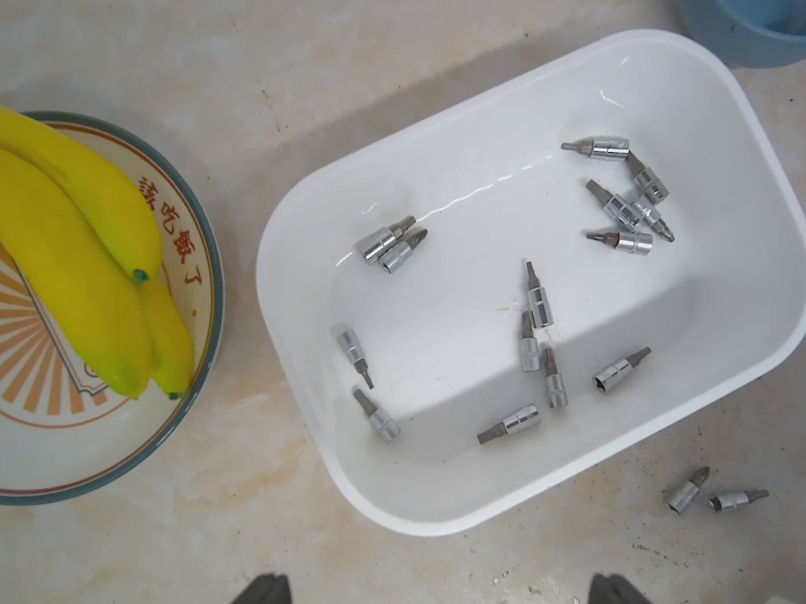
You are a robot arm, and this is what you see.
Q1. Which vertical edge of the frame is not the closest one to the plate located at column 715, row 301, left or right?
A) right
B) left
A1. B) left

Q2. Which side, right or left, should the arm veer to avoid clipping the plate located at column 715, row 301?
A) right
B) left
A2. B) left

